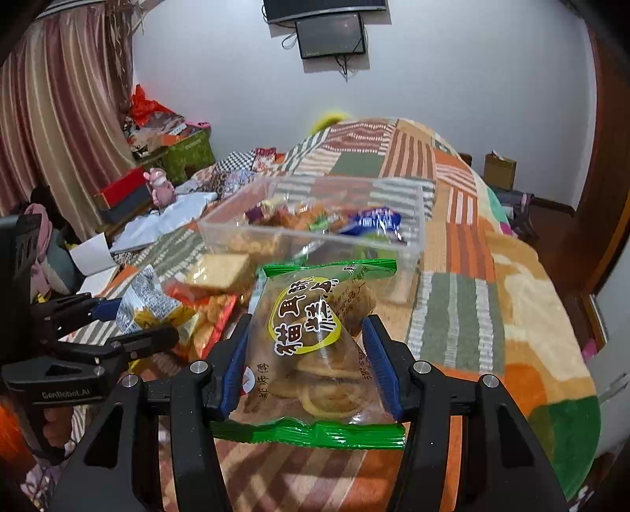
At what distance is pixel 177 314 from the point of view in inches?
5.94

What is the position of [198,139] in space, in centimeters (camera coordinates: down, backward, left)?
(-92.0, -153.5, 82.2)

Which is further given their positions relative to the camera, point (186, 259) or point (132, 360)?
point (186, 259)

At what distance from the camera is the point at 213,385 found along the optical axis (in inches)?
2.68

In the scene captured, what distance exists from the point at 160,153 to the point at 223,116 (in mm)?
560

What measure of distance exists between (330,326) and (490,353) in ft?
0.578

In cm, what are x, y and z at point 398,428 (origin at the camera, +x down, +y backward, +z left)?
(5.9, -6.7, -3.2)

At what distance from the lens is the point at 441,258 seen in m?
0.273

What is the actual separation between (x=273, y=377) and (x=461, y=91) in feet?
5.699

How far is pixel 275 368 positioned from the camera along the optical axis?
88 millimetres

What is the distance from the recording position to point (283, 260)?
10.41 inches

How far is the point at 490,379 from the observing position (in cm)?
6.0

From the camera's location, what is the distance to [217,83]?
1350 millimetres

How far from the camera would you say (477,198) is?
40.5cm

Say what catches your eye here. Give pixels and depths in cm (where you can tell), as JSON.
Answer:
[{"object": "bed", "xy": [456, 315], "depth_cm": 20.6}, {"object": "green bag", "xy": [315, 347], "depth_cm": 8.9}, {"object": "box", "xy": [417, 236]}]

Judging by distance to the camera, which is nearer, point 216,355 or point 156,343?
point 216,355

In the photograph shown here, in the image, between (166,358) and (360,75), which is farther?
(360,75)

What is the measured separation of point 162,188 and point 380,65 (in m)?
1.416
